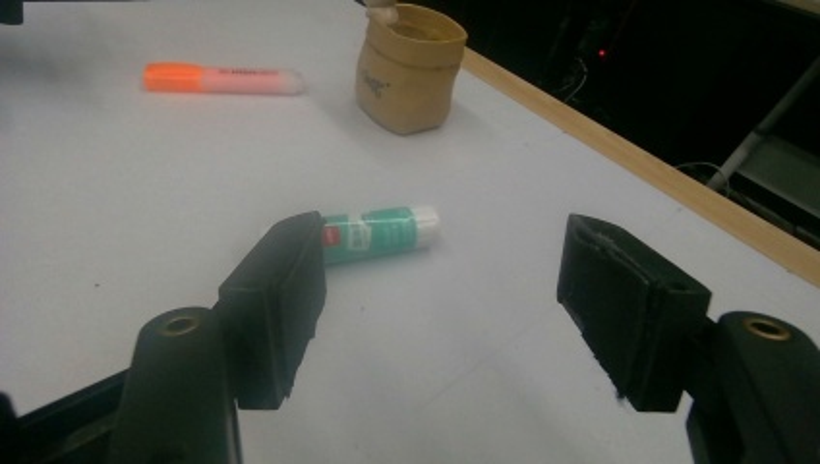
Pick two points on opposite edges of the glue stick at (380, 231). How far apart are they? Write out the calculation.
Physical size ≈ 2.5 cm
Opposite edges: (378, 209), (384, 255)
Apparent size = sqrt((384 - 378)^2 + (255 - 209)^2) = 46 px
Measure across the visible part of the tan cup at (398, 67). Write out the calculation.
Physical size ≈ 7.5 cm
Opposite edges: (359, 60), (454, 78)
Apparent size = sqrt((454 - 359)^2 + (78 - 60)^2) = 97 px
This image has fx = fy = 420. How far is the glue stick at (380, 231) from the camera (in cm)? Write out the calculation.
Depth = focal length * physical size / apparent size = 420 * 2.5 / 46 = 22.8 cm
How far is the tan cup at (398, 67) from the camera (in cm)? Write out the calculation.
Depth = focal length * physical size / apparent size = 420 * 7.5 / 97 = 32.5 cm
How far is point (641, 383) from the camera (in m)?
0.075
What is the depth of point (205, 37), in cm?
40.9
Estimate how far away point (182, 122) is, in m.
0.301
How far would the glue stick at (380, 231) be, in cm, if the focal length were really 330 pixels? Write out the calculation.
Depth = focal length * physical size / apparent size = 330 * 2.5 / 46 = 17.9 cm
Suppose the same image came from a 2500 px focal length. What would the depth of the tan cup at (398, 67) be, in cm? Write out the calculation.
Depth = focal length * physical size / apparent size = 2500 * 7.5 / 97 = 193.3 cm
